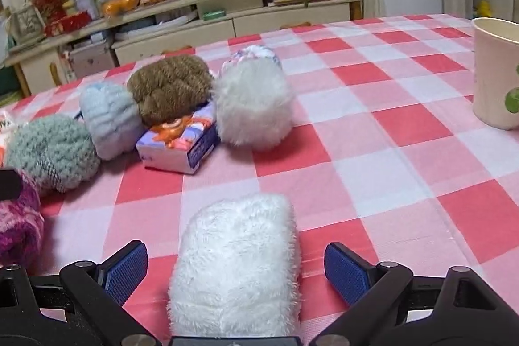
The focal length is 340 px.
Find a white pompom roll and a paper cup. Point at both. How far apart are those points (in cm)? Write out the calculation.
White pompom roll: at (253, 107), depth ≈ 21.0 cm
Paper cup: at (505, 77), depth ≈ 18.0 cm
Offset in the image plane ≈ 18.7 cm
Depth offset = 21.0 - 18.0 = 3.0 cm
Straight-line distance = √(offset in the image plane² + depth offset²) = √(18.7² + 3.0²) = 18.9 cm
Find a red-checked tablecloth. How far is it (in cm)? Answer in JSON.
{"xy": [434, 160], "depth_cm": 20.1}
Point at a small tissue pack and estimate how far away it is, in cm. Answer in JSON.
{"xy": [183, 145], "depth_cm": 22.7}
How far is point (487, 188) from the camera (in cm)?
16.9
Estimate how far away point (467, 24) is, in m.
0.45
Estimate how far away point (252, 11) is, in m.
1.22
